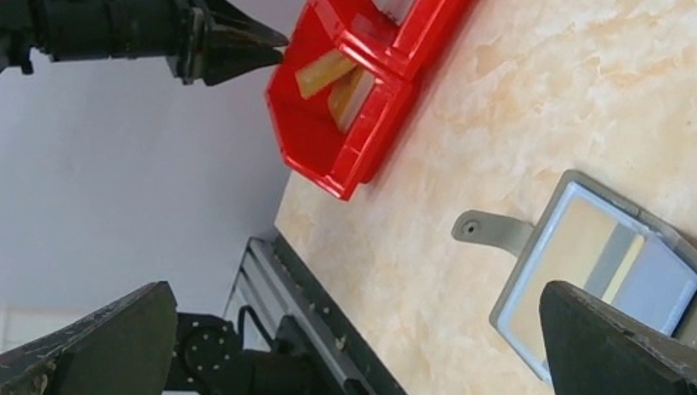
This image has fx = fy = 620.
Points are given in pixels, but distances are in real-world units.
The distance from point (x=141, y=251) to point (x=170, y=265) is 4.1 cm.
In terms of distance to the camera, between point (x=391, y=157) and point (x=265, y=184) the larger belongs to point (x=265, y=184).
Between point (x=265, y=184) and point (x=391, y=157), the distance is 32.1 cm.
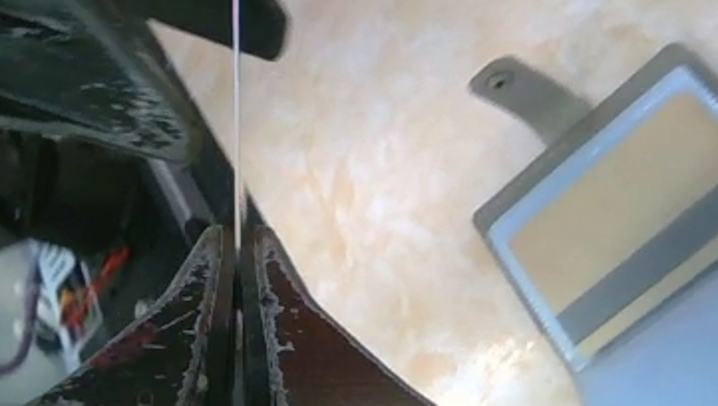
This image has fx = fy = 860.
The distance from point (x=325, y=347) to point (x=695, y=255) is 23.6 cm.
In terms of distance to the camera, between point (x=58, y=235) and point (x=689, y=403) the larger belongs to point (x=58, y=235).
Between point (x=181, y=136) and point (x=689, y=403), the distance is 17.5 cm.
